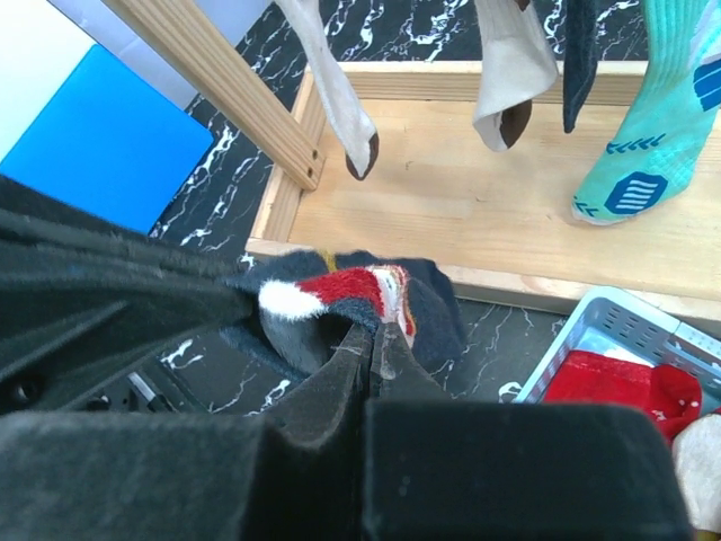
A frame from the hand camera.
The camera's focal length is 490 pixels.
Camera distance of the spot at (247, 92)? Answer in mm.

437 millimetres

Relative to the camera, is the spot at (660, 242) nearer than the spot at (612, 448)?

nope

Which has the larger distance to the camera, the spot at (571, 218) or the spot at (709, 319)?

the spot at (571, 218)

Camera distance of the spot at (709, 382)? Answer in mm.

352 millimetres

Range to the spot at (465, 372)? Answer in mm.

451 millimetres

